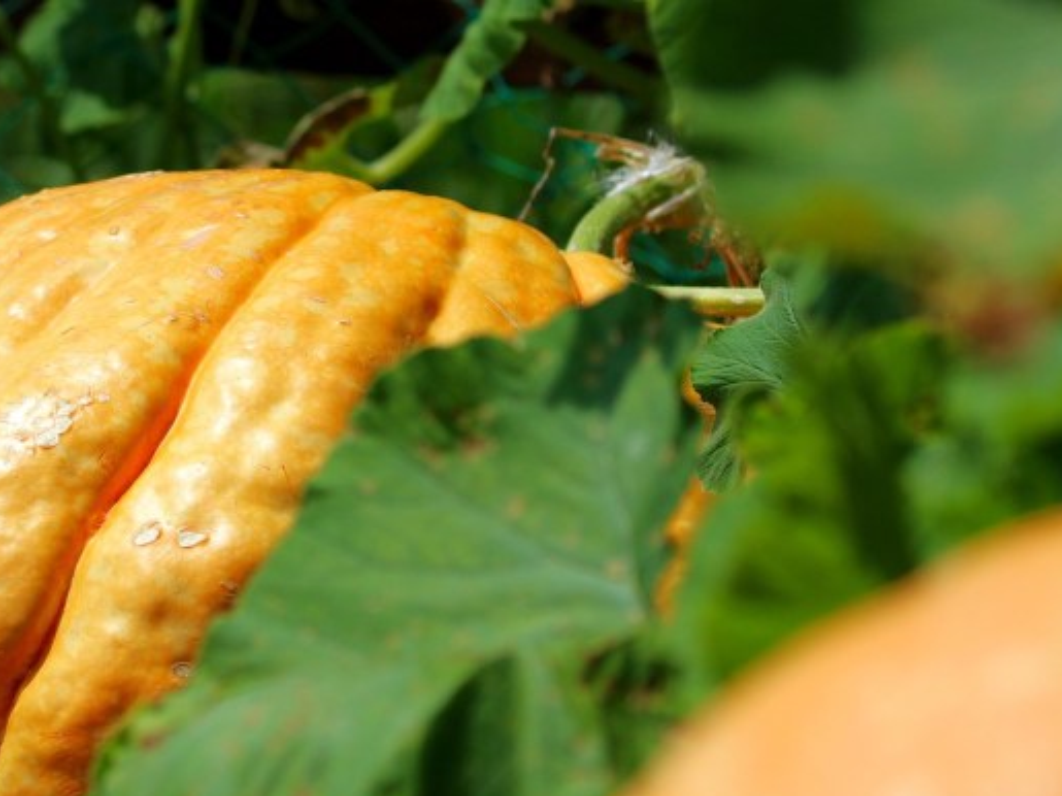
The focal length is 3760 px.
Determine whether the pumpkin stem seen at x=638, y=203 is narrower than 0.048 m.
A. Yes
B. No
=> A.
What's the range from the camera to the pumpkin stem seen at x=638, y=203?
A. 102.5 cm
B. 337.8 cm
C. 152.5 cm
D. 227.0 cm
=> C.
